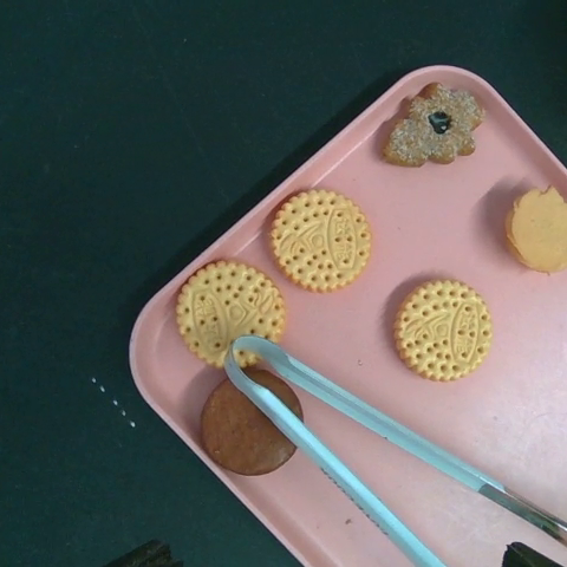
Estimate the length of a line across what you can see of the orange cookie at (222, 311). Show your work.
Physical span ≈ 4.7 cm
Edges: (180, 332), (276, 286)
Span in the image = √((276 - 180)² + (332 - 286)²) = 106 px
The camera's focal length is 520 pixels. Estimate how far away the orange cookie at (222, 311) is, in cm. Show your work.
Depth = focal length × physical span / span in the image = 520 × 4.7 / 106 = 23.1 cm
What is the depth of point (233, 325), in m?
0.23
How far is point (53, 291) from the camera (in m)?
0.23
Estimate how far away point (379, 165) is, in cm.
25.2
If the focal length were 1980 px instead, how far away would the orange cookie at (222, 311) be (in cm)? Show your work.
Depth = focal length × physical span / span in the image = 1980 × 4.7 / 106 = 87.8 cm
